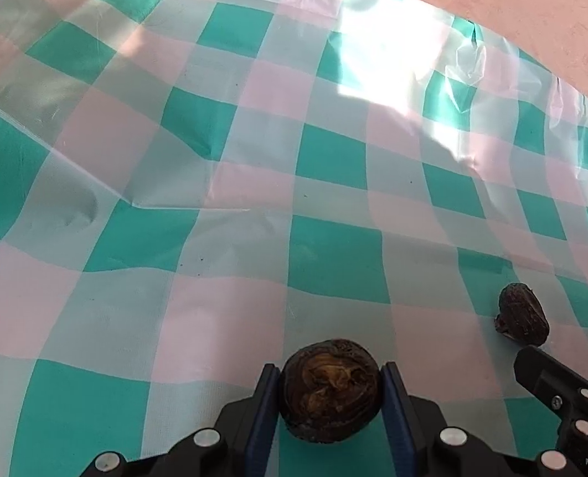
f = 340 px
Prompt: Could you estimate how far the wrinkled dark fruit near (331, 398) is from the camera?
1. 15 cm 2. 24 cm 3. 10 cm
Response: 3.

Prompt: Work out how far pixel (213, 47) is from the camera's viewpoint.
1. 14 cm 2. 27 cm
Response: 2.

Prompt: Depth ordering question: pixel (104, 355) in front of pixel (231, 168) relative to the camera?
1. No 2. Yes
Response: 2.

